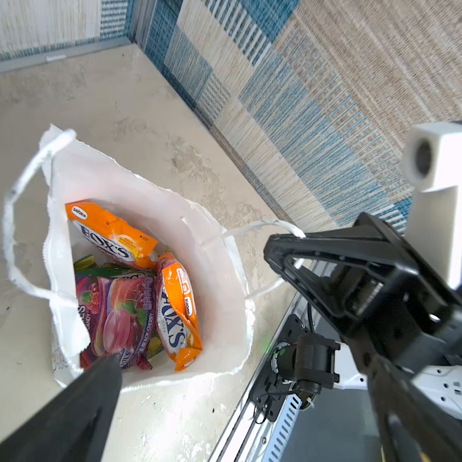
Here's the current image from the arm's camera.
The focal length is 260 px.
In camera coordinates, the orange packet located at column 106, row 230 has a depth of 323 millimetres.
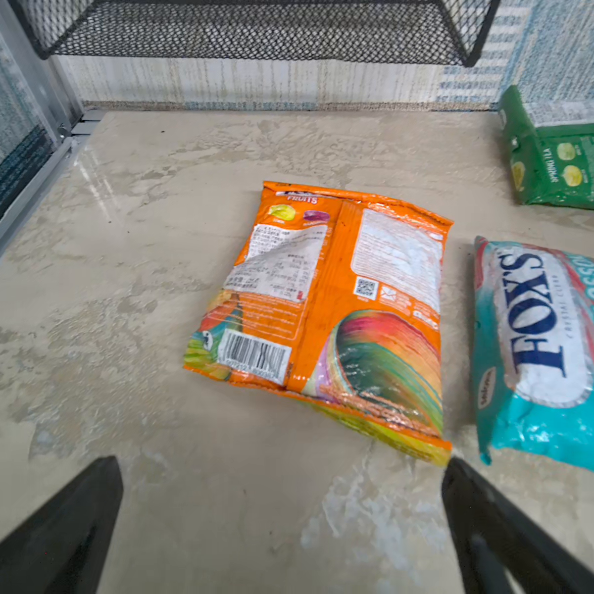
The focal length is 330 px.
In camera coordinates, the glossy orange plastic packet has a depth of 167 millimetres.
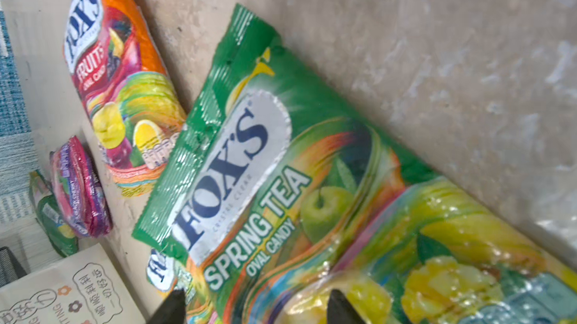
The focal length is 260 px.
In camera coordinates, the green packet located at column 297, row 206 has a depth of 107 millimetres.
